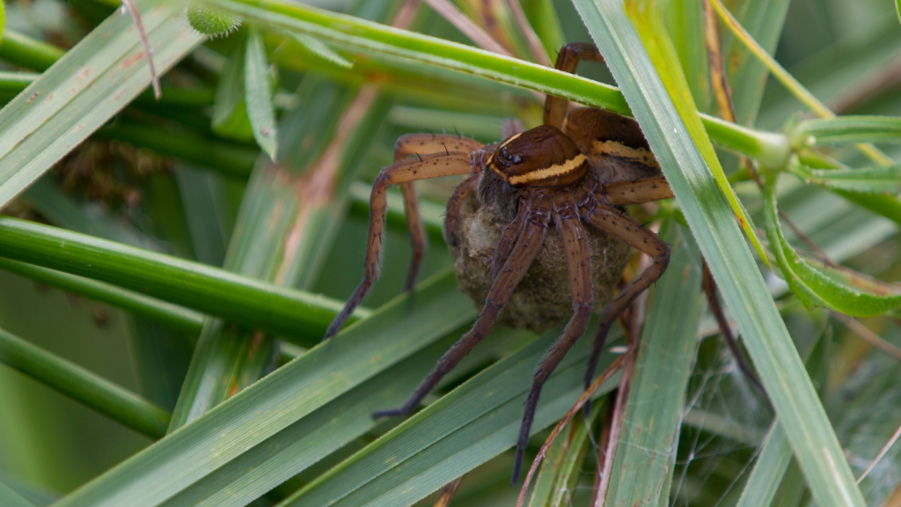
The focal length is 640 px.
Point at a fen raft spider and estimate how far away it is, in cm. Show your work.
Position in the image: (534, 202)
Edges: (372, 414), (635, 121)
Span in the image = sqrt((635 - 372)^2 + (414 - 121)^2) = 394 px
True span ≈ 4.1 cm
Depth = focal length * true span / span in the image = 640 * 4.1 / 394 = 6.7 cm
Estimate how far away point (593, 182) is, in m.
0.069
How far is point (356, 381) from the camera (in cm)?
6.5
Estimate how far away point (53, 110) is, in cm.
6.2
